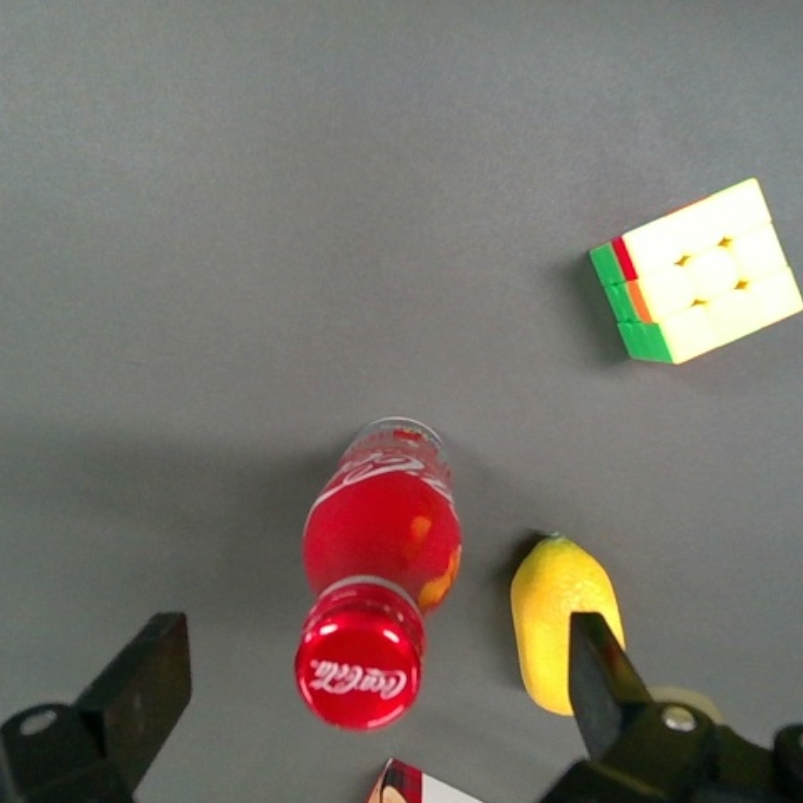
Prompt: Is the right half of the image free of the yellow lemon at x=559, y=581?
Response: no

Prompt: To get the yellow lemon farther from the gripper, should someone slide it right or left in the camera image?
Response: right

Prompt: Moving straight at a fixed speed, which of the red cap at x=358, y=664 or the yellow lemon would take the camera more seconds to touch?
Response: the yellow lemon

